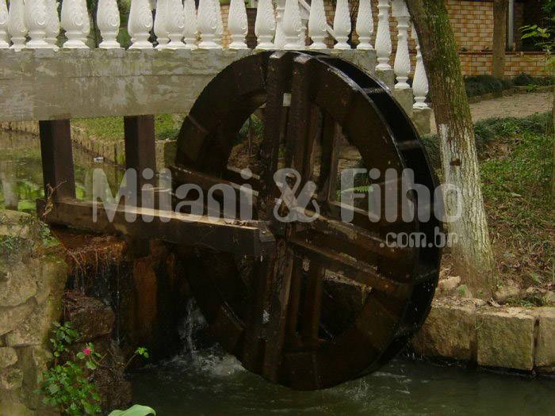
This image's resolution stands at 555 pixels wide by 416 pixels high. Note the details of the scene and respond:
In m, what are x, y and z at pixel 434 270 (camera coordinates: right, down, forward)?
(0.97, 0.39, 4.89)

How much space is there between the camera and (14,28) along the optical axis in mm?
5316

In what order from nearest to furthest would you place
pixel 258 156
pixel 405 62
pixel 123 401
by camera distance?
pixel 123 401 < pixel 405 62 < pixel 258 156

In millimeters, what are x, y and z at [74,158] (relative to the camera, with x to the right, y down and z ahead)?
(-3533, -857, 13719)

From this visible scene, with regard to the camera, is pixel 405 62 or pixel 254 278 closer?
pixel 254 278

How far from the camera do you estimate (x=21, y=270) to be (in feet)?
15.0

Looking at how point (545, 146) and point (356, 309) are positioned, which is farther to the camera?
point (545, 146)

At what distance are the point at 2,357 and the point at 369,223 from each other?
8.05 ft

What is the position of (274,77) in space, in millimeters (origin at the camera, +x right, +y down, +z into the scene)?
(-18, -865, 5199)

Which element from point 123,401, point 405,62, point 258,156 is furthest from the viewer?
point 258,156

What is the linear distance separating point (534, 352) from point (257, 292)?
78.0 inches

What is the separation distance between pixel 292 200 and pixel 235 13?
5.59 feet

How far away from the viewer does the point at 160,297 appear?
246 inches

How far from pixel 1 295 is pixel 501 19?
9448 millimetres

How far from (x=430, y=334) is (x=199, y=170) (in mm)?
2127

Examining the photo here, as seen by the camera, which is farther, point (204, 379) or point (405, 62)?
point (405, 62)

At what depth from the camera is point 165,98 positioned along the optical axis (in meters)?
5.89

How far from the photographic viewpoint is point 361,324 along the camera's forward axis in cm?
496

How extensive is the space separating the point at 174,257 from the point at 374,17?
827 cm

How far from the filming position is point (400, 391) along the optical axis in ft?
18.2

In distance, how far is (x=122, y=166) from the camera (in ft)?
41.3

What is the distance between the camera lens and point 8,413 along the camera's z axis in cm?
448

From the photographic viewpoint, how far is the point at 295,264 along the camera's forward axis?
5.21 metres
